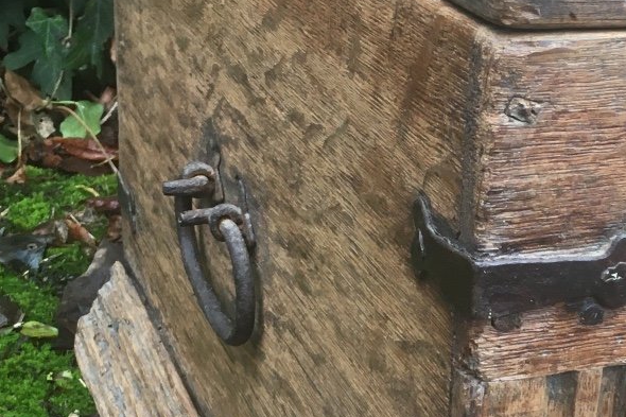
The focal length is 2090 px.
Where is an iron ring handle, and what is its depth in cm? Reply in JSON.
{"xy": [232, 243], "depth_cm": 129.6}
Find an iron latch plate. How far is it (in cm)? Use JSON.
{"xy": [522, 274], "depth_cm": 100.9}
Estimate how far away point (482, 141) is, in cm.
98.5
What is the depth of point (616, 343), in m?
1.053
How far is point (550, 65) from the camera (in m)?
0.978
